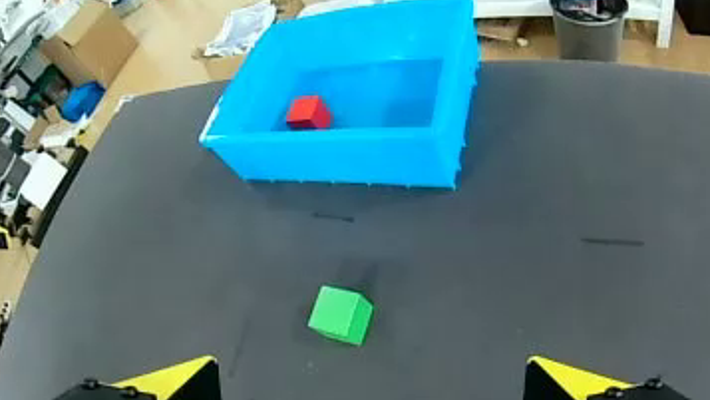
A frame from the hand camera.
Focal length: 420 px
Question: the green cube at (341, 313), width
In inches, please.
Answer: 1.6 inches

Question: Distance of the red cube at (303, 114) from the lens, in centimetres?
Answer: 37.5 centimetres

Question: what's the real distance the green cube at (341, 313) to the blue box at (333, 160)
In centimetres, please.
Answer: 12.2 centimetres

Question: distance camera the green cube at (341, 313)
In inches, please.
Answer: 10.5 inches

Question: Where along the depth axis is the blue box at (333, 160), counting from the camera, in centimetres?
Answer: 32.4 centimetres

